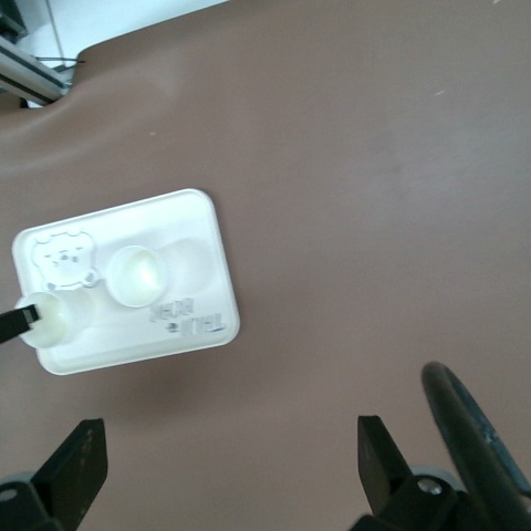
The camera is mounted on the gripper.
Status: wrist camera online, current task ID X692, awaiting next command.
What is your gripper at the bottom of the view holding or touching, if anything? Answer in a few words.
Nothing at all
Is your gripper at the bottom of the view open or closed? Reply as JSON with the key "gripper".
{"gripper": "open"}
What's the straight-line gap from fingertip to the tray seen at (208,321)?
The tray seen at (208,321) is 44 cm away.
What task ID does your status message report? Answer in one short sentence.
The current task ID is X692.
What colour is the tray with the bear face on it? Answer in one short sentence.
The tray is white.
